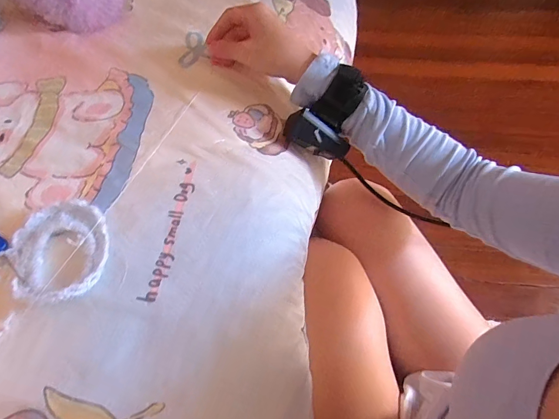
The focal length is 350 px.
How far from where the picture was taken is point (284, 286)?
0.309 metres

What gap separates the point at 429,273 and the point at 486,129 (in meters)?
0.790

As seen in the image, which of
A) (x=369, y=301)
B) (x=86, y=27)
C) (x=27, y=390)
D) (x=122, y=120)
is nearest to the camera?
(x=27, y=390)

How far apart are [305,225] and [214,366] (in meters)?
0.161

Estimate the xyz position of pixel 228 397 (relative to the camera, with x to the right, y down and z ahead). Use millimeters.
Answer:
(-37, 134, 248)

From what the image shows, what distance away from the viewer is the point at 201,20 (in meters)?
0.447

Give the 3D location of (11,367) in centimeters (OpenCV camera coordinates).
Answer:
(-19.6, 11.6, 24.7)

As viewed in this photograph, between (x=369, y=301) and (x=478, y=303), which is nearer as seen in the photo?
(x=369, y=301)

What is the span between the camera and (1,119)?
0.373 m

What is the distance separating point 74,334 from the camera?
10.11 inches

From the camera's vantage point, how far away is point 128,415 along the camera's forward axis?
232 mm

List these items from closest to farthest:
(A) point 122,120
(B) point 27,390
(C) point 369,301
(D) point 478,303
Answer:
(B) point 27,390, (A) point 122,120, (C) point 369,301, (D) point 478,303

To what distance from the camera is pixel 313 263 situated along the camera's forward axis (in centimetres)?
40.0

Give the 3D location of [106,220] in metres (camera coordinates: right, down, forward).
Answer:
(-0.150, 0.010, 0.296)

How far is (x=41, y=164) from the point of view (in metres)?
0.339

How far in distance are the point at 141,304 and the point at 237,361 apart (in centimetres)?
8.6

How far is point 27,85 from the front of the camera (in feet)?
1.319

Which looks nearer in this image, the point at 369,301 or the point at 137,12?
the point at 369,301

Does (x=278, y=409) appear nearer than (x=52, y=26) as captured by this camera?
Yes

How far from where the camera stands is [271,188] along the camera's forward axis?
34.0cm

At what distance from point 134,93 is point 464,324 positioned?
19.83 inches

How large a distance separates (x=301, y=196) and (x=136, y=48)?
0.278 meters

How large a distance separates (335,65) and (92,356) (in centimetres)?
32.9
